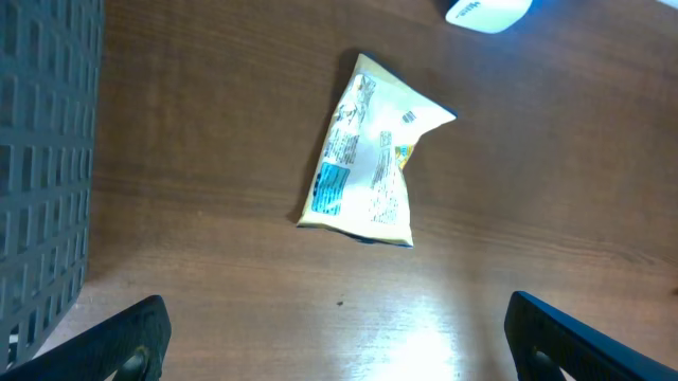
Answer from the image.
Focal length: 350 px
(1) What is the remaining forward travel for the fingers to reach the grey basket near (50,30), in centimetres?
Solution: 17.5
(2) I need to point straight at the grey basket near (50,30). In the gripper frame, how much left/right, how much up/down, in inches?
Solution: 7.5 left, 2.7 up
